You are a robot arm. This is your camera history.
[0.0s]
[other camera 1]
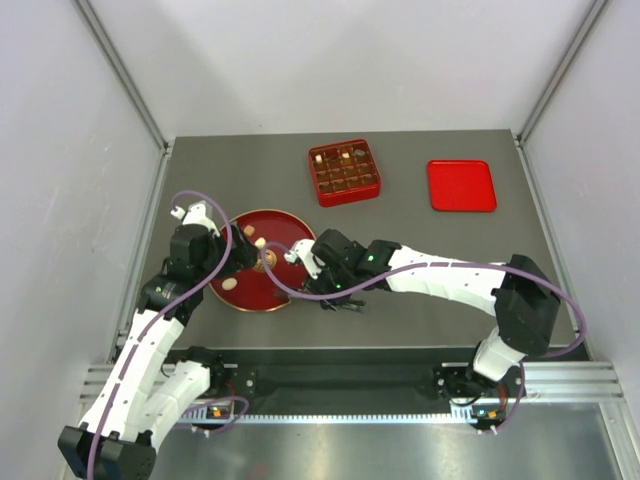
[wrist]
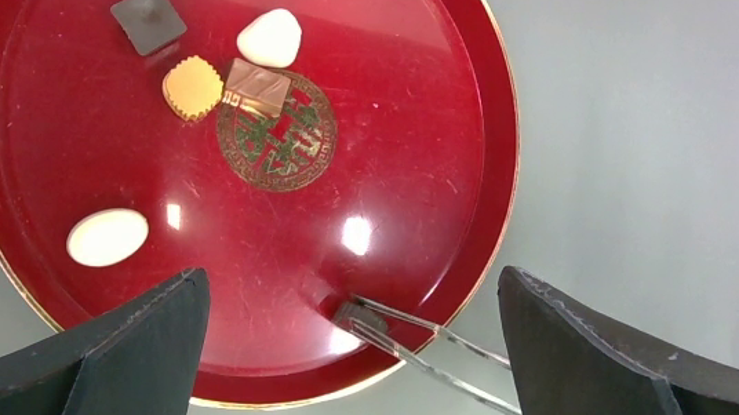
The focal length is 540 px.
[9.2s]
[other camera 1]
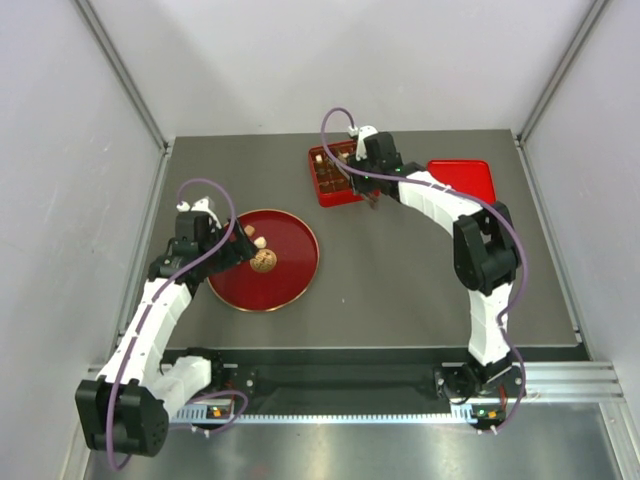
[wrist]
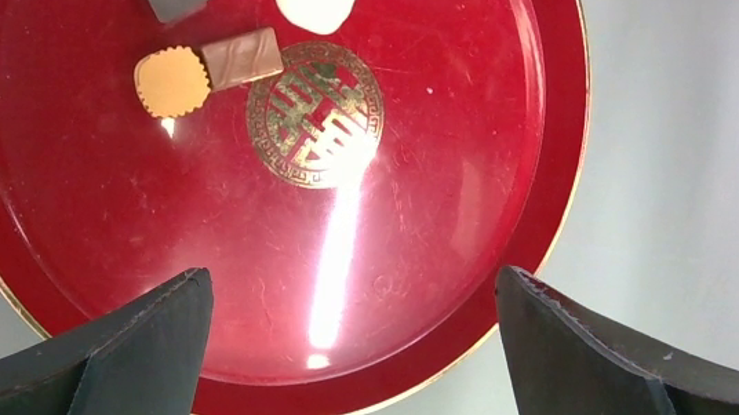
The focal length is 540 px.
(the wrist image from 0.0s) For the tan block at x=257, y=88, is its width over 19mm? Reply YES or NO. YES.
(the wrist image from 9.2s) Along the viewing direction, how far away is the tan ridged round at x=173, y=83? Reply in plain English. Estimated at 216mm.
